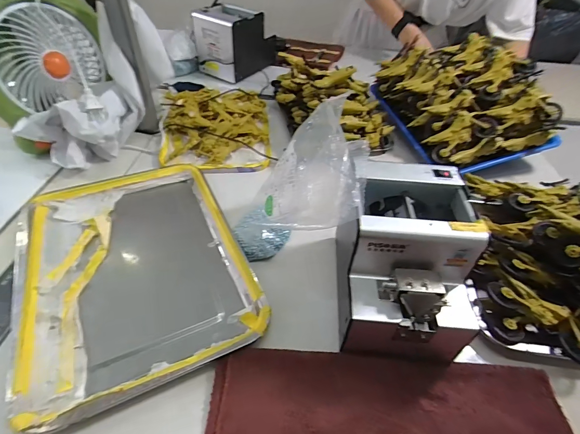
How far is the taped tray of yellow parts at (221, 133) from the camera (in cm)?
68.2
